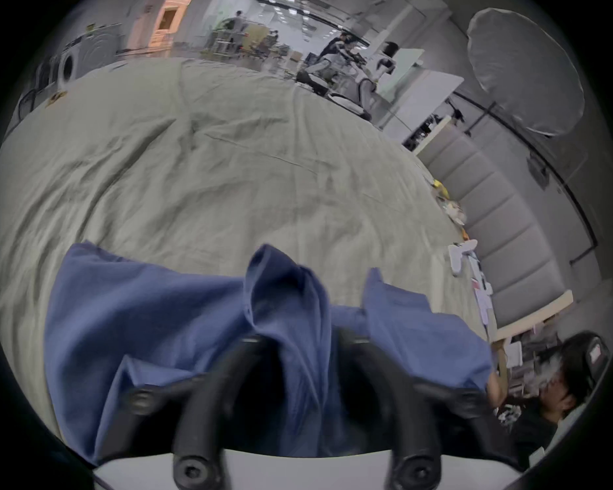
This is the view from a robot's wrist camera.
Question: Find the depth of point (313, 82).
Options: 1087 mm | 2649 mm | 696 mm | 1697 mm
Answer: 2649 mm

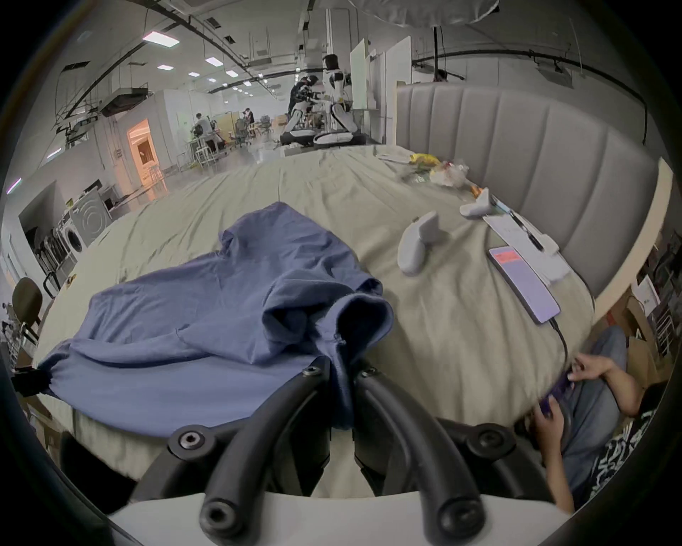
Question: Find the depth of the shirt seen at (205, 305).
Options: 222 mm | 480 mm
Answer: 222 mm

